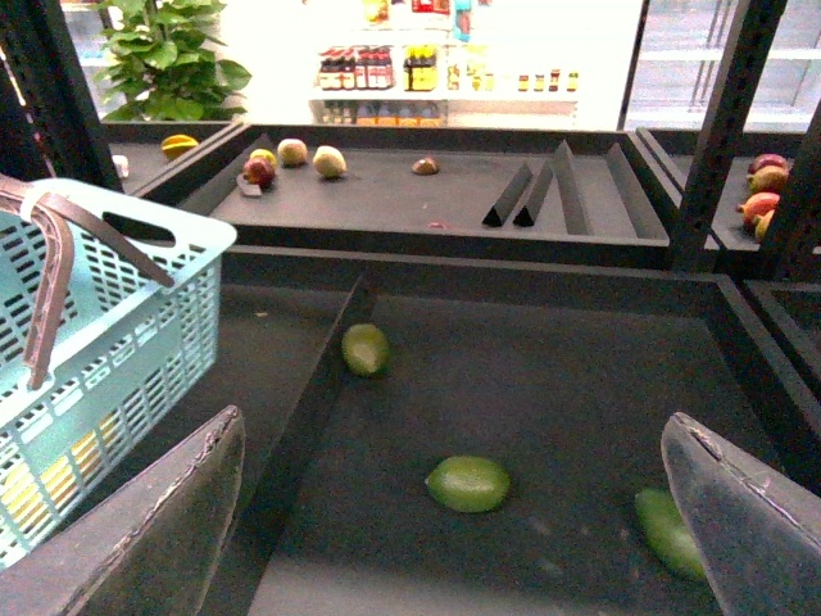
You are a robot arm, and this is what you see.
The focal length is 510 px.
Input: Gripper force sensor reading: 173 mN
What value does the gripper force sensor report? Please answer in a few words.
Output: 173 mN
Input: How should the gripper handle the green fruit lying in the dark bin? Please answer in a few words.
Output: Gently, to avoid bruising it.
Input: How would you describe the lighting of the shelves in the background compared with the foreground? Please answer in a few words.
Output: Much brighter, nearly overexposed.
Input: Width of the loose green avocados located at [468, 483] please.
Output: 2.2 inches, roughly.
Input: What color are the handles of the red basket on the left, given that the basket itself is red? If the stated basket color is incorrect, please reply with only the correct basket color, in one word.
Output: Blue
